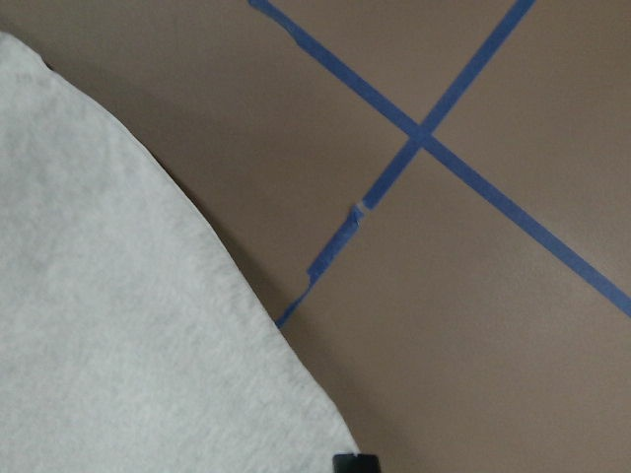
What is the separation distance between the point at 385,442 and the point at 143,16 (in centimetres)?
33.2

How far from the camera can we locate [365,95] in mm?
306

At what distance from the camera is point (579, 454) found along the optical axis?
30.5 cm

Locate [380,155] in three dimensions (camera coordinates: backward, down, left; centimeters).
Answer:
(-30.7, -5.4, -4.3)

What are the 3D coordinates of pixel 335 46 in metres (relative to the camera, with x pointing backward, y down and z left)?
(-0.305, -0.126, -0.013)

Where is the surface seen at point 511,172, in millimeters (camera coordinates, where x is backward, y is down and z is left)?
(-300, -41, -128)

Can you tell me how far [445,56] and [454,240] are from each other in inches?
4.81

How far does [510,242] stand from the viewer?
0.998ft

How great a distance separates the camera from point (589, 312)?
30.5 centimetres

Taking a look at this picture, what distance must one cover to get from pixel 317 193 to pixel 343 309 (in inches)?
3.16

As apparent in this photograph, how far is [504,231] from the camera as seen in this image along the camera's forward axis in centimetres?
30.4

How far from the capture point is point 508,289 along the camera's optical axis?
305 millimetres

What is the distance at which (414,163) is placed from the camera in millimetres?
305

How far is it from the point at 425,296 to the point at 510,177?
0.096m

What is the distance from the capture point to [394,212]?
0.306 m

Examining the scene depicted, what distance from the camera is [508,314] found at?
1.002ft

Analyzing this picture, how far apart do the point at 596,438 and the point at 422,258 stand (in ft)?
0.553

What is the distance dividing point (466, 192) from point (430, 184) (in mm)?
25
